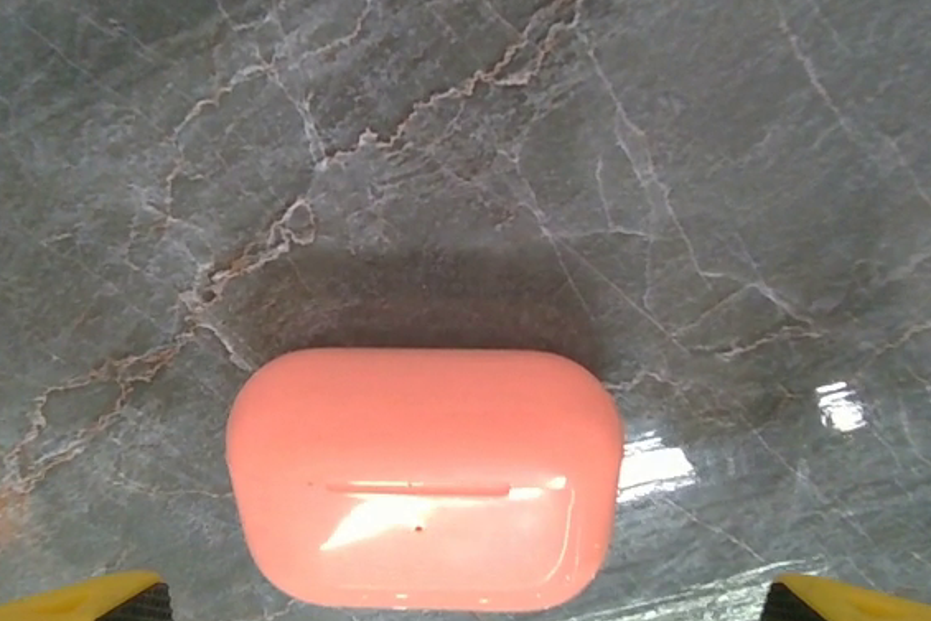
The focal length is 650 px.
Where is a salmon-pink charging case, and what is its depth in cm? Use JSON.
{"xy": [440, 480], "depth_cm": 9.1}
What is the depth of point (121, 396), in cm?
11.1
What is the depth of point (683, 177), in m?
0.092
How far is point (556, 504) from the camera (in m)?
0.092
